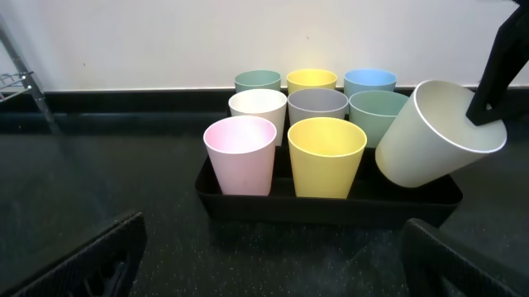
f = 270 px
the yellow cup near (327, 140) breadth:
0.06 meters
